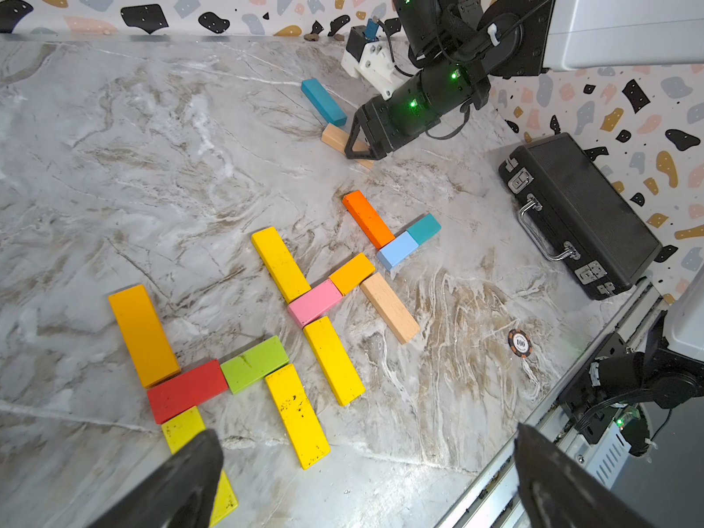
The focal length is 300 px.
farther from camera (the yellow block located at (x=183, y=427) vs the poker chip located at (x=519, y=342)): the poker chip
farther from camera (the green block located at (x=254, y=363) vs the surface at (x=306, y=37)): the surface at (x=306, y=37)
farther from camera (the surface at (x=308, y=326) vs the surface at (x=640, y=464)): the surface at (x=640, y=464)
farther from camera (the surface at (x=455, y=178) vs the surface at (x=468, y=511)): the surface at (x=455, y=178)
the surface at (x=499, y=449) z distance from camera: 35 cm
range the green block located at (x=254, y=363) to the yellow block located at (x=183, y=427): 7 cm
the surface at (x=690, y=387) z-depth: 31 cm
